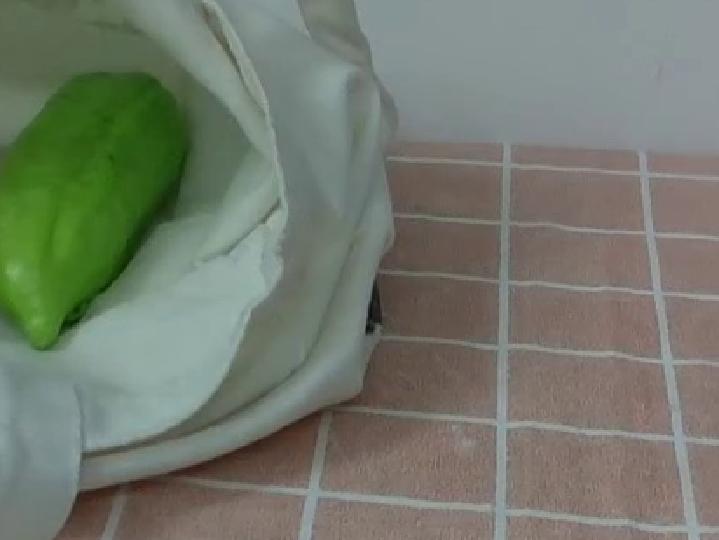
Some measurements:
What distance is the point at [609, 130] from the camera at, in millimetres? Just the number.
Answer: 582
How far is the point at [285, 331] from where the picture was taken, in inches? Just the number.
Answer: 16.0
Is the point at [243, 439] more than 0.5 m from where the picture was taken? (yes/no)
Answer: No.
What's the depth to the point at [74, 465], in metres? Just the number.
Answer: 0.367
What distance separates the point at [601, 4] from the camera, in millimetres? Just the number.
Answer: 555
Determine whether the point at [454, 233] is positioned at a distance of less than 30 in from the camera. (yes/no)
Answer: Yes.
